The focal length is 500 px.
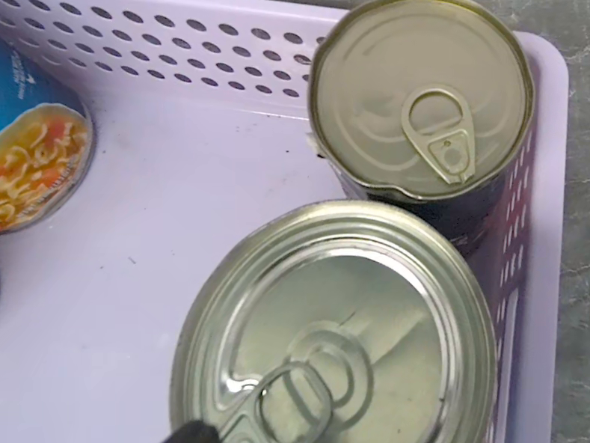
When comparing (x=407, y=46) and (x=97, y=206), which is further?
(x=97, y=206)

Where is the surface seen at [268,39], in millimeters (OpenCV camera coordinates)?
(-11, -79, 241)

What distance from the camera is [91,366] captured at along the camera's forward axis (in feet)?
0.933

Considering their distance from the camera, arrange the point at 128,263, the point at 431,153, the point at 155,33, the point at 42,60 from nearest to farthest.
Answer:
the point at 431,153 → the point at 155,33 → the point at 128,263 → the point at 42,60

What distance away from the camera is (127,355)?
0.281 metres

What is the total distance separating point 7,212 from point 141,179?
56 mm

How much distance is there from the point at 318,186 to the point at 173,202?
7.6cm

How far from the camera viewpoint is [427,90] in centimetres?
15.8

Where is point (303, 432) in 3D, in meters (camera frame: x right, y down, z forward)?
(0.004, 0.050, 0.142)

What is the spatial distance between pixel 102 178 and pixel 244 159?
75 mm

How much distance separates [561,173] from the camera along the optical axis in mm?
163

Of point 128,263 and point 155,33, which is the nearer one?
point 155,33

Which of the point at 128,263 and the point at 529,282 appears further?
the point at 128,263

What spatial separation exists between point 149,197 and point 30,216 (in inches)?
2.12

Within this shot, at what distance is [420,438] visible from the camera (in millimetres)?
130

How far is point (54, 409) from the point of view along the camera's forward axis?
28.4 centimetres

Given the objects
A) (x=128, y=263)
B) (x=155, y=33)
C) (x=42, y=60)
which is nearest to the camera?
(x=155, y=33)

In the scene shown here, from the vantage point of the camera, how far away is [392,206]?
0.148m

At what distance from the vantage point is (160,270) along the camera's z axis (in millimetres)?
288

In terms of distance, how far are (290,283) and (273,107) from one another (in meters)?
0.156

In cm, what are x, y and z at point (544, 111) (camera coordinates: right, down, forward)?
(9.2, -3.8, 17.0)

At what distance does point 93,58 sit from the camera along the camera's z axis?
298mm

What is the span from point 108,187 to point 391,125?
7.67 inches
